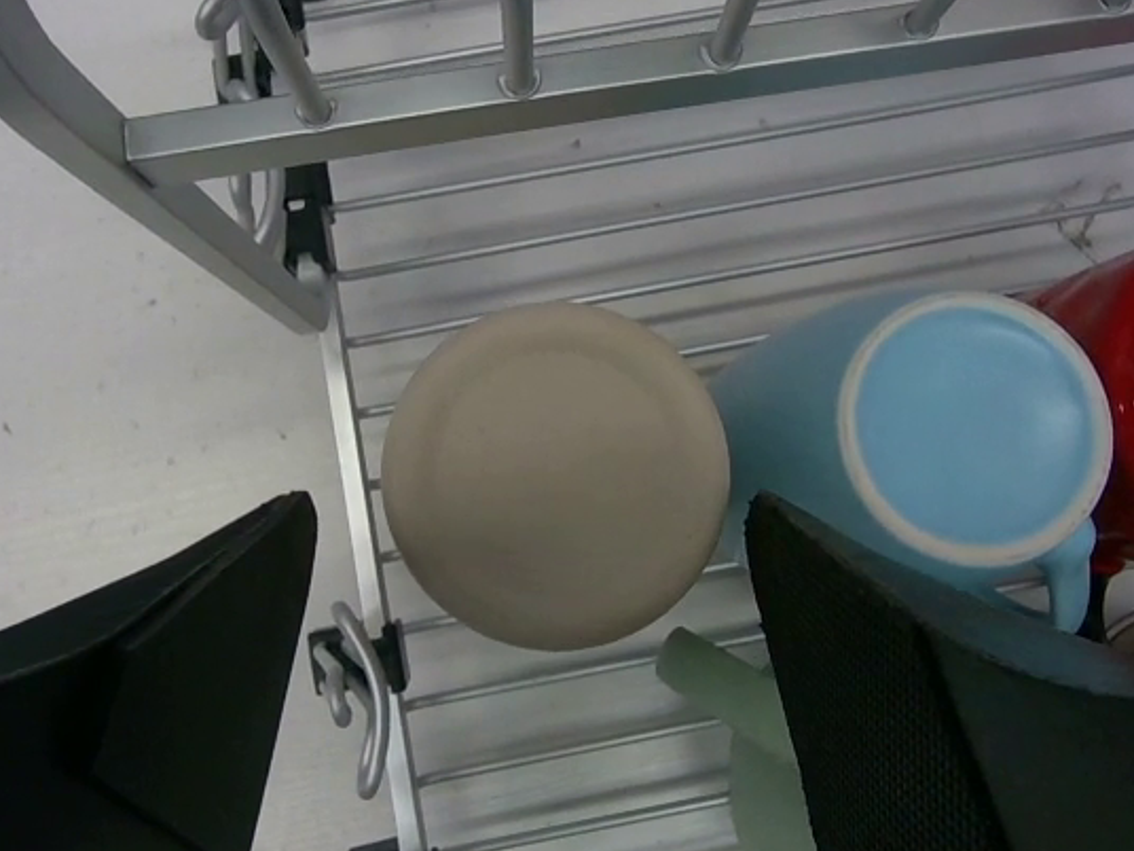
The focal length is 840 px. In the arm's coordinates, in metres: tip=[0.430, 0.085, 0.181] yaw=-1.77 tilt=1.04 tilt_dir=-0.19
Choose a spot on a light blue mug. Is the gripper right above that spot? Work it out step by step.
Light blue mug: pixel (936, 424)
Where the gripper would land: (525, 500)
Error right in the image ≈ 0.084 m
Error up in the image ≈ 0.016 m
Image right, in the arm's axes = (cos(yaw), sin(yaw)) = (cos(-1.77), sin(-1.77)) = (-0.198, -0.980)
Image up, in the arm's axes = (-sin(yaw), cos(yaw)) = (0.980, -0.198)
Move = error right · image right + error up · image up = 0.084 · (-0.198, -0.980) + 0.016 · (0.980, -0.198) = (-0.001, -0.085) m
Goal = tip + move = (0.430, 0.085) + (-0.001, -0.085) = (0.429, 0.000) m
Length of the move = √((-0.001)² + (-0.085)²) = 0.085 m
Lined up (within 0.02 m)? 0.085 ≥ 0.02, so no
